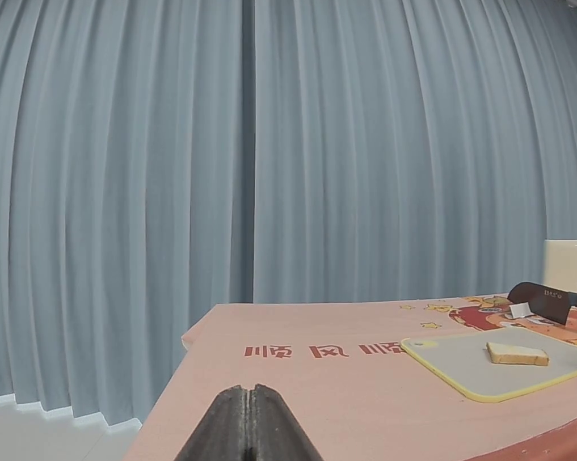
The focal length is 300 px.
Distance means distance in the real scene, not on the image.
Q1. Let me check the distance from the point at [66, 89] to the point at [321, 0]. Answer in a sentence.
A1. The direct distance between the point at [66, 89] and the point at [321, 0] works out to 1.350 m.

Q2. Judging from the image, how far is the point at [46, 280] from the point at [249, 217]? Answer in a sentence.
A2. The distance of the point at [46, 280] from the point at [249, 217] is about 0.999 m.

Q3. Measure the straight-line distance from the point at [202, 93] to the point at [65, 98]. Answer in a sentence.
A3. The real-world distance between the point at [202, 93] and the point at [65, 98] is approximately 0.706 m.

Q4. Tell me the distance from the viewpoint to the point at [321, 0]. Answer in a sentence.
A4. The point at [321, 0] lies at roughly 1.293 m from the camera.

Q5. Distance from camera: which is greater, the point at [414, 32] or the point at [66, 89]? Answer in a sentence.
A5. Measured from the camera, the farther of the point at [414, 32] and the point at [66, 89] is the point at [414, 32].

